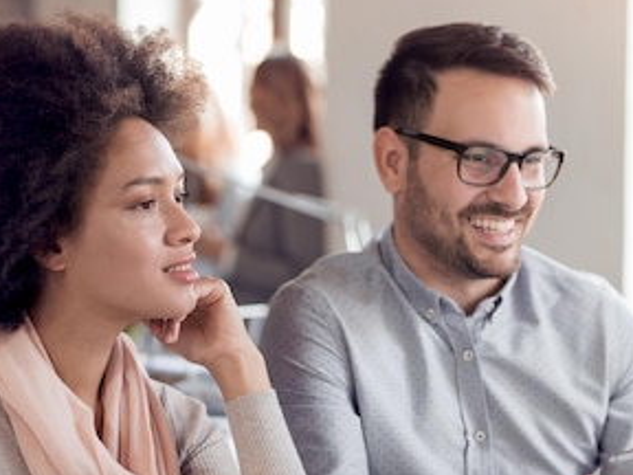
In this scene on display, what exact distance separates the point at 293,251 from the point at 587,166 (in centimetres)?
103

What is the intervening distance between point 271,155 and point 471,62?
2.76m

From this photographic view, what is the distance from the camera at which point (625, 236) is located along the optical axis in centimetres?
378

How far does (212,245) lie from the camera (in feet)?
15.7

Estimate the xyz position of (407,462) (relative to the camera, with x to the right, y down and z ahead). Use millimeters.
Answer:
(106, 263, 2071)

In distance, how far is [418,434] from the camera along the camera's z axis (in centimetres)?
210

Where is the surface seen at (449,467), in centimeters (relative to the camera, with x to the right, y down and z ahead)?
(16, 27, 210)

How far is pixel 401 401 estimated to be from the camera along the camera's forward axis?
211 centimetres

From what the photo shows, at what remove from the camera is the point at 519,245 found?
222cm

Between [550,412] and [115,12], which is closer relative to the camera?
[550,412]

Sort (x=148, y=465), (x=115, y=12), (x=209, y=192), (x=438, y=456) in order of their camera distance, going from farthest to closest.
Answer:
(x=115, y=12) → (x=209, y=192) → (x=438, y=456) → (x=148, y=465)

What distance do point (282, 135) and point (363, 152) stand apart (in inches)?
9.7

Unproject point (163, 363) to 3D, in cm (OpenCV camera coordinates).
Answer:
(-32, 27, 376)

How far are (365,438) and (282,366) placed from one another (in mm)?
130

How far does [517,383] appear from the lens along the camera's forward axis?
2.18 m

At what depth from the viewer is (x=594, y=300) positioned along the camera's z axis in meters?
2.26

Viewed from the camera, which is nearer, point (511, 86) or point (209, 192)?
point (511, 86)

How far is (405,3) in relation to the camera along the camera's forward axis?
445cm

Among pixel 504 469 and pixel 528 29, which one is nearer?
pixel 504 469

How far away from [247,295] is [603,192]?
3.81ft

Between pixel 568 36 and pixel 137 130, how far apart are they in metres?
2.28

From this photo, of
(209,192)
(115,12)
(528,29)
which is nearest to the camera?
(528,29)

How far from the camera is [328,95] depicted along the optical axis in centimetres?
478
